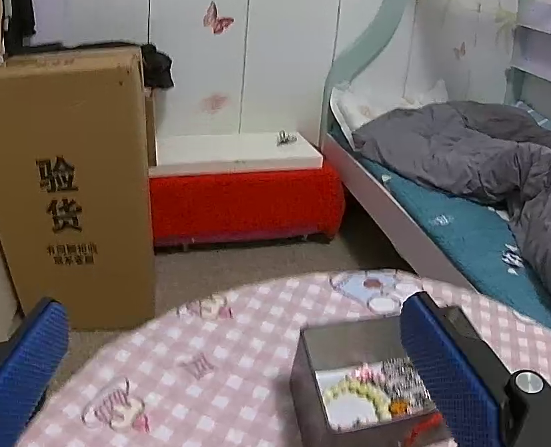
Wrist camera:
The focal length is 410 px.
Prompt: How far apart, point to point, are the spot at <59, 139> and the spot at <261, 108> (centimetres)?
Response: Around 100.9 centimetres.

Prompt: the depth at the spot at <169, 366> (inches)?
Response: The spot at <169, 366> sits about 13.1 inches away.

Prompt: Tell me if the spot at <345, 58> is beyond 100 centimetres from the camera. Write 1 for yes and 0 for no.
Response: 1

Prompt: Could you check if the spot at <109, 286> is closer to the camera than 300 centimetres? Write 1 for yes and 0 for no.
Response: 1

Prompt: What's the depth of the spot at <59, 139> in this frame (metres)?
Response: Looks like 0.887 metres.

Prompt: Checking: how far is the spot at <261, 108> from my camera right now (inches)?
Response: I'd estimate 68.1 inches.

